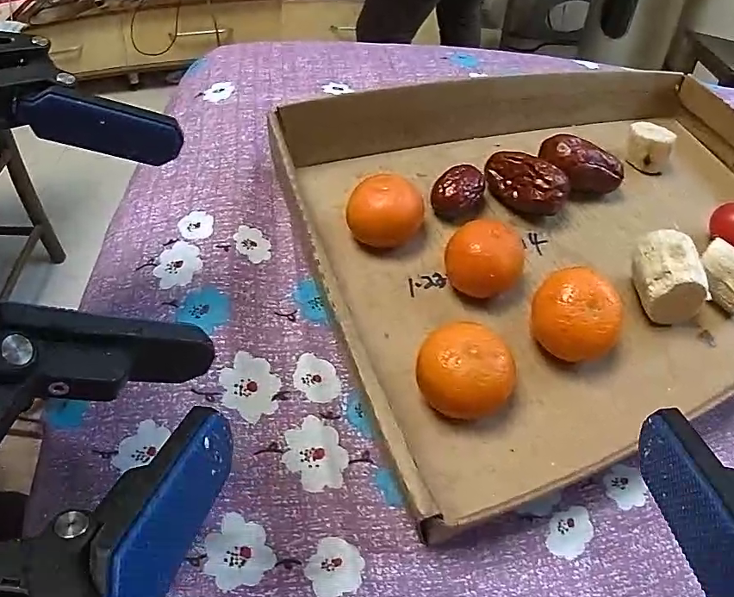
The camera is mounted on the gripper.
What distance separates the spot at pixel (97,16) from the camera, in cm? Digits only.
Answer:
145.9
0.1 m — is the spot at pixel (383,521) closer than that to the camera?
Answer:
No.
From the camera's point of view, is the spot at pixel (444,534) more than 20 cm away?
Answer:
No.
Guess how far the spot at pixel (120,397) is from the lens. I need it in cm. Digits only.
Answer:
18.2
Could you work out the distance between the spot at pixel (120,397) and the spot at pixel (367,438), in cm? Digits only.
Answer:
9.3
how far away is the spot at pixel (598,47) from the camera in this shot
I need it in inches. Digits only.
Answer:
68.4
